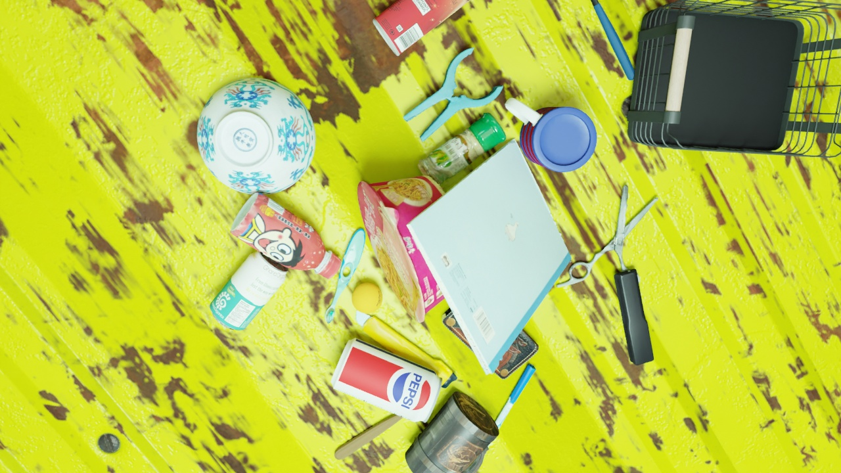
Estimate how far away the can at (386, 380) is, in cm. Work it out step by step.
Opposite edges: (338, 360), (436, 402)
True span across the view ≈ 13.8 cm
Span in the image = √((436 - 338)² + (402 - 360)²) = 107 px
Focal length ≈ 600 px
Depth = focal length × true span / span in the image = 600 × 13.8 / 107 = 77.4 cm
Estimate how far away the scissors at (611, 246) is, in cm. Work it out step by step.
Opposite edges: (626, 185), (556, 287)
True span across the view ≈ 16.3 cm
Span in the image = √((626 - 556)² + (287 - 185)²) = 124 px
Depth = focal length × true span / span in the image = 600 × 16.3 / 124 = 78.9 cm
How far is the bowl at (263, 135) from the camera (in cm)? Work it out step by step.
Opposite edges: (197, 137), (315, 137)
True span across the view ≈ 14.1 cm
Span in the image = 315 - 197 = 118 px
Depth = focal length × true span / span in the image = 600 × 14.1 / 118 = 71.7 cm
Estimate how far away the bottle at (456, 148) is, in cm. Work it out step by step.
Opposite edges: (424, 174), (497, 121)
True span across the view ≈ 11.2 cm
Span in the image = √((497 - 424)² + (174 - 121)²) = 90 px
Depth = focal length × true span / span in the image = 600 × 11.2 / 90 = 74.7 cm
